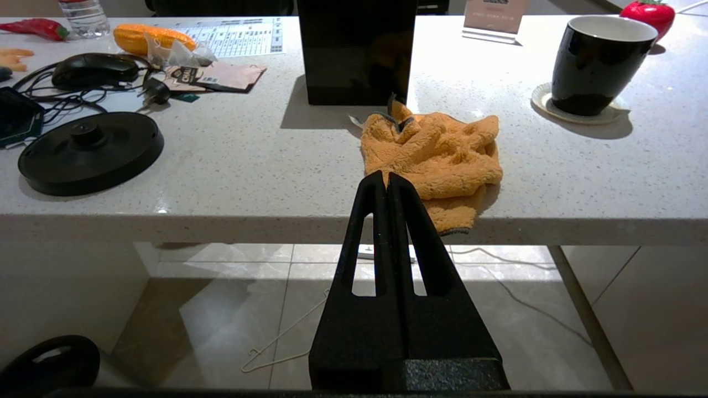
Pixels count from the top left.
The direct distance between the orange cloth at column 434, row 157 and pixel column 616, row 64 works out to 24.0 centimetres.
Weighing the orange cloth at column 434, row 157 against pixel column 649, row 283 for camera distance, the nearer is the orange cloth at column 434, row 157.
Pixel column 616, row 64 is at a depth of 40.6 centimetres.
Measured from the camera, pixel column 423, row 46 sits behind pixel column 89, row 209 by 29.6 centimetres.
